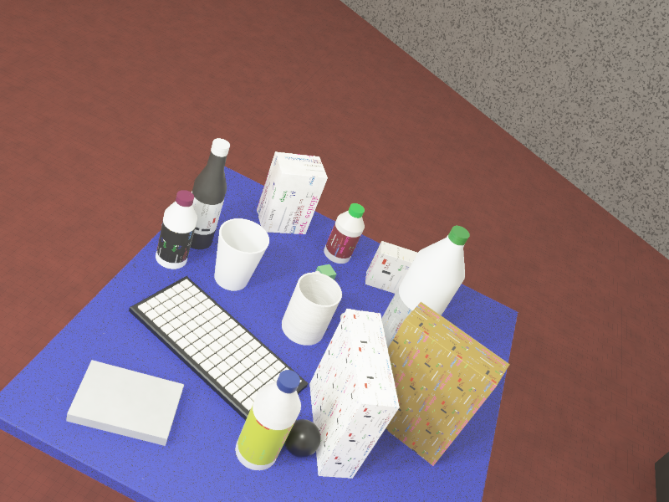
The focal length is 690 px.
In this picture, how far from the camera is the spot at pixel 443,368? Answer in a sentence. The spot at pixel 443,368 lies at roughly 40.5 in from the camera.
Estimate how far the bottle @ 269,422 lies from the ball @ 303,438 in the physical scene. Answer in a sentence. A straight line from the ball @ 303,438 to the bottle @ 269,422 would be 4.2 in long.
Along the viewing direction, how far away is the box @ 437,381? Answer in a sentence. The box @ 437,381 appears at a camera distance of 41.1 in.
How far is the box @ 437,381 located from the spot at pixel 171,165? Answer in a sentence. The distance from the box @ 437,381 to the spot at pixel 171,165 is 72.5 in.
Which sits further from the lens, the spot at pixel 171,165 or the spot at pixel 357,445? Answer in a sentence. Of the spot at pixel 357,445 and the spot at pixel 171,165, the more remote from the camera is the spot at pixel 171,165.
Quick one: depth of the ball @ 303,438? Answer in a sentence. The distance between the lens and the ball @ 303,438 is 40.6 in.
